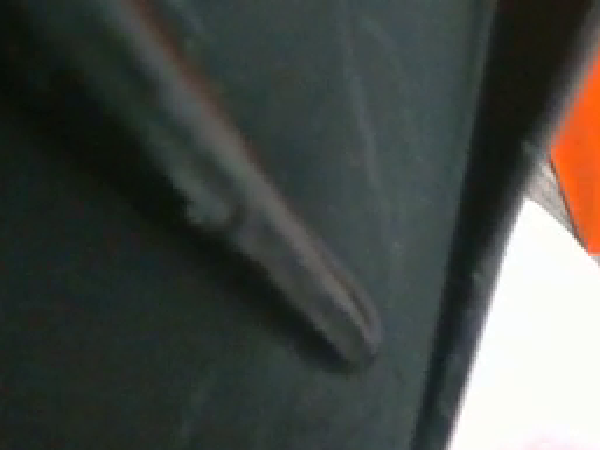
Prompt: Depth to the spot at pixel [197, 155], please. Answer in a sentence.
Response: From the lens, the spot at pixel [197, 155] is about 4.3 cm away.

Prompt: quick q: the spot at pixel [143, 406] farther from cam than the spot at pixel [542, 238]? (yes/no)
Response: No.

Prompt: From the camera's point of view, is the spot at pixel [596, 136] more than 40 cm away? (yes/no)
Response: No.

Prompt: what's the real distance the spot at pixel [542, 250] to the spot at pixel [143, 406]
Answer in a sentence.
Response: Going straight from the spot at pixel [542, 250] to the spot at pixel [143, 406] covers 9.9 cm.

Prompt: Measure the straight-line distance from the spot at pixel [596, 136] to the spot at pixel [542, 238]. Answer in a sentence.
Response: The actual distance between the spot at pixel [596, 136] and the spot at pixel [542, 238] is close to 9.3 cm.

